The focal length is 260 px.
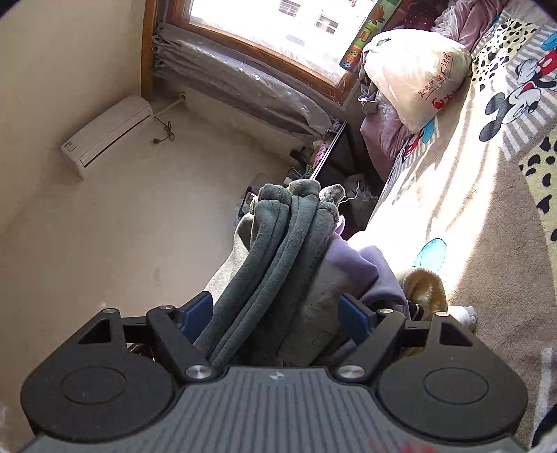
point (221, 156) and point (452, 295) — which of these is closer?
point (452, 295)

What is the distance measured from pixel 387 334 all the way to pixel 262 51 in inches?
72.67

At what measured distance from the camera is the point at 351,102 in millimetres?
1438

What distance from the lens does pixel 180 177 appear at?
1761 mm

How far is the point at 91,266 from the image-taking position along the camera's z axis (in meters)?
1.308

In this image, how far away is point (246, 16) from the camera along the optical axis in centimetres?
129.2

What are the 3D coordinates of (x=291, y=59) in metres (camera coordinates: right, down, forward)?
(0.110, -1.172, 1.439)

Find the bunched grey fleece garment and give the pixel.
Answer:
(275, 242)

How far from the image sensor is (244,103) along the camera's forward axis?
170.2 centimetres

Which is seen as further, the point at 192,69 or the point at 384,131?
the point at 192,69

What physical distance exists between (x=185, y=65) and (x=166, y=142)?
0.647 m

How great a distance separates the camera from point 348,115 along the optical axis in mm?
1514

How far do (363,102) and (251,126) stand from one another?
1.102m

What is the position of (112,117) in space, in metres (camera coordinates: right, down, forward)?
(-1.277, -0.924, 1.593)

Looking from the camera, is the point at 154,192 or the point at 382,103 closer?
the point at 382,103

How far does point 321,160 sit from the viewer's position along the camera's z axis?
4.414 feet

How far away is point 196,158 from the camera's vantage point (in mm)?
1876

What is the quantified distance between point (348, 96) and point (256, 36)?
769mm
